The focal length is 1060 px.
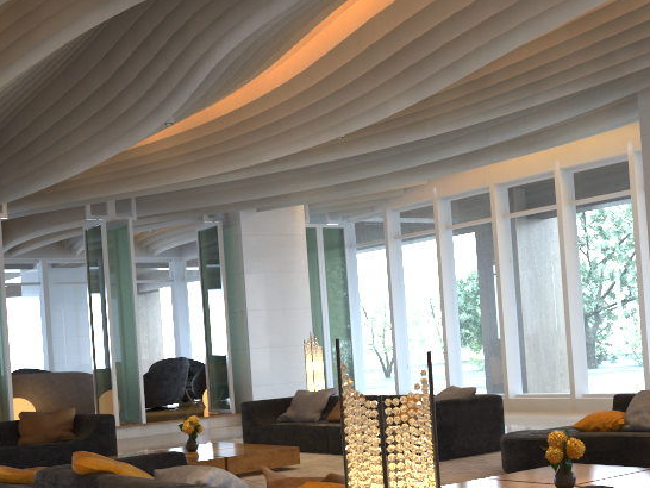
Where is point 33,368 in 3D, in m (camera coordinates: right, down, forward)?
(-5.76, 2.50, 21.56)

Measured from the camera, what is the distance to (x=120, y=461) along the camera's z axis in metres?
6.48

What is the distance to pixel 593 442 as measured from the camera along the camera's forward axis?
26.6ft

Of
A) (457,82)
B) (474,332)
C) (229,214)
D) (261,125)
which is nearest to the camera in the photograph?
(457,82)

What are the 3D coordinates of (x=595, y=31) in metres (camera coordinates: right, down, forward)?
(2.44, -1.92, 9.51)

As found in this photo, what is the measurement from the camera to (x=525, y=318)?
1586 centimetres

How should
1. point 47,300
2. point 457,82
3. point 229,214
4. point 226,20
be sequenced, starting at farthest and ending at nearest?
1. point 47,300
2. point 229,214
3. point 457,82
4. point 226,20

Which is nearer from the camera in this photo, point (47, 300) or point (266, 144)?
point (266, 144)

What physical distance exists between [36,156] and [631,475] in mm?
9460

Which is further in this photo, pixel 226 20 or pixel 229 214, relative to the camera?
pixel 229 214

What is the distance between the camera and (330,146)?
1329 cm

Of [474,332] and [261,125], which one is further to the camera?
[474,332]

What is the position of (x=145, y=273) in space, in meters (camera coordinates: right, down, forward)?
(-4.12, 0.70, 25.00)

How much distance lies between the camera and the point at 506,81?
35.6 feet

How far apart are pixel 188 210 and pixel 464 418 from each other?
29.3 feet

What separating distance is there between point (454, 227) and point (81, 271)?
10.3 m

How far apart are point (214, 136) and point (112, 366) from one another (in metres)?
4.93

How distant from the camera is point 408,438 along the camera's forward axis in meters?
2.79

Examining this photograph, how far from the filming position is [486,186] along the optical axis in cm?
1635

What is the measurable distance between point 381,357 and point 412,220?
2592 mm

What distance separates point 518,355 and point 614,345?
1.94m

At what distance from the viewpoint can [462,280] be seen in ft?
56.0

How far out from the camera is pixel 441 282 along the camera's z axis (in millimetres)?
17181
